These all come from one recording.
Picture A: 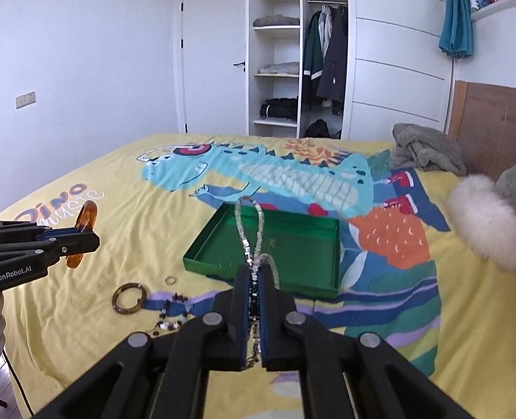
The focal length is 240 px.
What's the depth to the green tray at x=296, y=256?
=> 50.5 centimeters
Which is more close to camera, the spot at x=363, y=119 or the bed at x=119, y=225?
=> The bed at x=119, y=225
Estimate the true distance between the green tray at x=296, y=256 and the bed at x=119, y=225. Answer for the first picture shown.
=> 47.4 centimeters
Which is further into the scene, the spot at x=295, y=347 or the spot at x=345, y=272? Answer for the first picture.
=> The spot at x=345, y=272
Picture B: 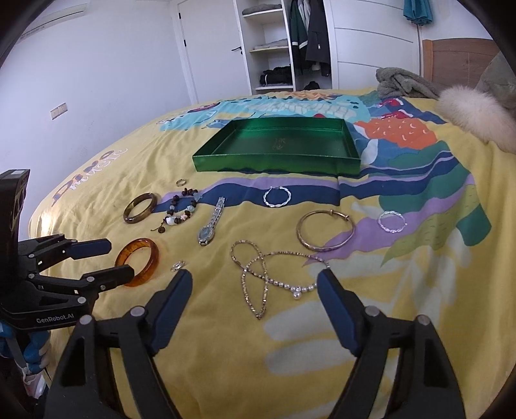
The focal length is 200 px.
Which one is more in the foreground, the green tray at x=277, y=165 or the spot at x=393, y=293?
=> The spot at x=393, y=293
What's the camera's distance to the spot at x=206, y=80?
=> 205.0 centimeters
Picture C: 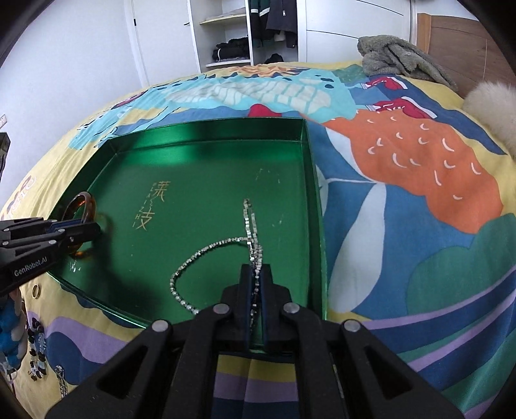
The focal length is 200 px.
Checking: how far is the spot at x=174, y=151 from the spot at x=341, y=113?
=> 26.0 centimeters
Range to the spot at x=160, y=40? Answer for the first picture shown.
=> 197.5 centimeters
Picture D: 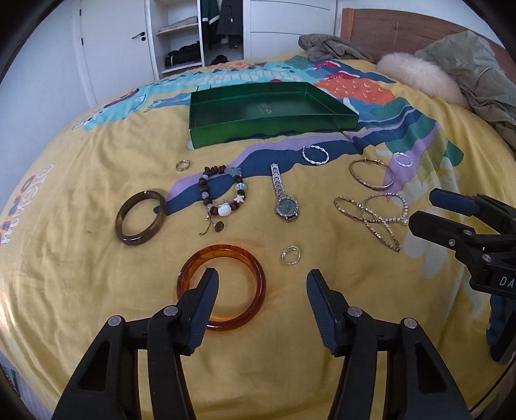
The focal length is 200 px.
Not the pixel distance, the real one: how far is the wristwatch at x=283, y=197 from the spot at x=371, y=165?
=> 15.9 centimeters
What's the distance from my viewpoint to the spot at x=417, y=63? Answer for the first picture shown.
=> 107.8 centimeters
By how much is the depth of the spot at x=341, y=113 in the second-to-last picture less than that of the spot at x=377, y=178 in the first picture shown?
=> 54.5 centimeters
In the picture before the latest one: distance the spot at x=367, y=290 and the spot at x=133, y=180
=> 26.0 centimeters
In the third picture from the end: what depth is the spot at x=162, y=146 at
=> 53.3 centimeters
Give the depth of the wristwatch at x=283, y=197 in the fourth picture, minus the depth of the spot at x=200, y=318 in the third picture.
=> 14.6 centimeters
